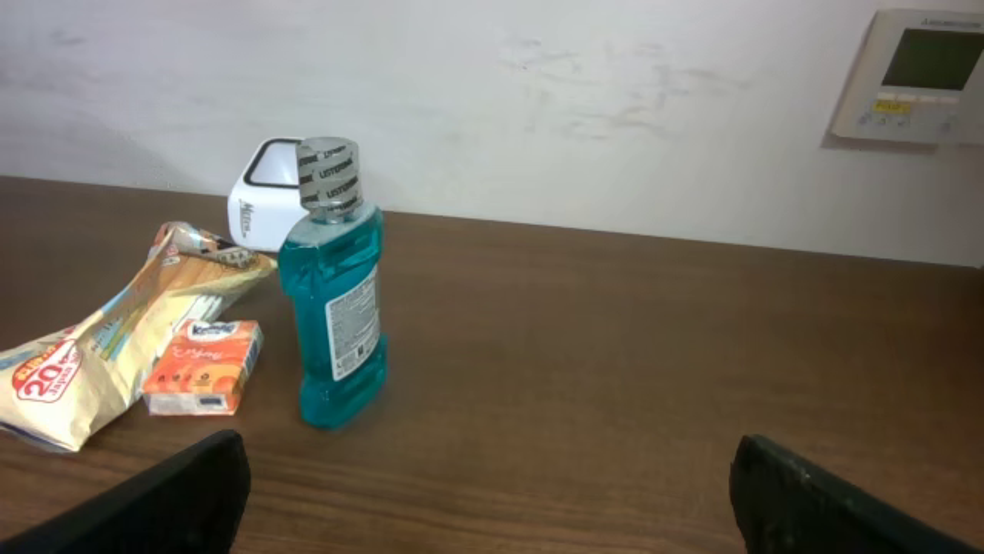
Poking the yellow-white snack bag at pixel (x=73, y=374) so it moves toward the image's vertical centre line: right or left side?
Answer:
left
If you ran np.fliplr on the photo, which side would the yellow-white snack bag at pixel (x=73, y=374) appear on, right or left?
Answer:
right
